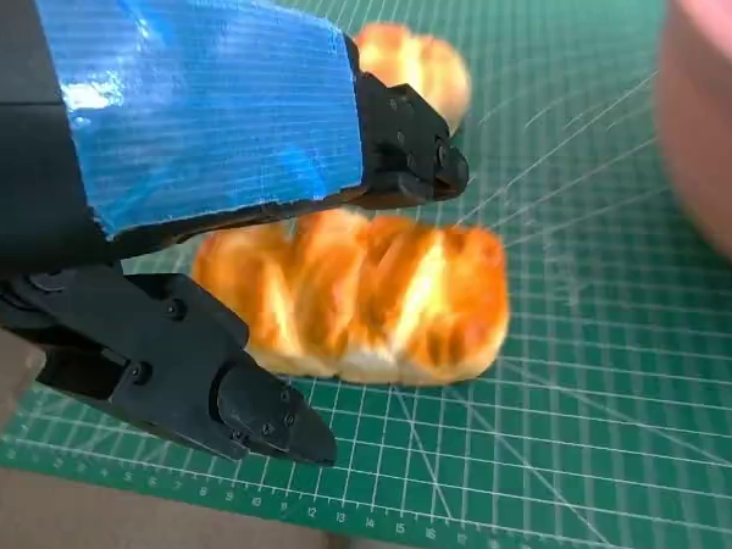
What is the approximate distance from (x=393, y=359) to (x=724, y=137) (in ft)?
0.375

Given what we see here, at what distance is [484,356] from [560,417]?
43 mm

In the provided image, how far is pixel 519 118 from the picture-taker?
0.257 metres

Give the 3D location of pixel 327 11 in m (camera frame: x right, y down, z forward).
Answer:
(-0.028, -0.190, 0.344)

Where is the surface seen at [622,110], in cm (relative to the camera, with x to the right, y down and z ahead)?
(13.7, -8.7, 25.3)

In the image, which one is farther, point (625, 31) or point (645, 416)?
point (625, 31)

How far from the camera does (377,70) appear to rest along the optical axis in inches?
8.44

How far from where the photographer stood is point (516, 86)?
0.273m

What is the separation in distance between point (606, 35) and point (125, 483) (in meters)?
0.347

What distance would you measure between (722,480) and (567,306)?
2.87 inches

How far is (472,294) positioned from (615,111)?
17.1cm

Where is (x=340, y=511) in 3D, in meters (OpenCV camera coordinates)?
(-0.008, 0.076, 0.152)

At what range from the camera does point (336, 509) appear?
153 mm

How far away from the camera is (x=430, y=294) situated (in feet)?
0.488

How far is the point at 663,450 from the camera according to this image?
0.155 meters

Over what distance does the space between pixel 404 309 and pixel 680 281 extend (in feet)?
0.405

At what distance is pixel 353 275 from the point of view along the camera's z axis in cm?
15.1

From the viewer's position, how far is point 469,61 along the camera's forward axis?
29.1 centimetres

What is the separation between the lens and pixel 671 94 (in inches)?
6.10

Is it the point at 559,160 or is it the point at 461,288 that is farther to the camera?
the point at 559,160

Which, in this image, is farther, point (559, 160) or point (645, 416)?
point (559, 160)
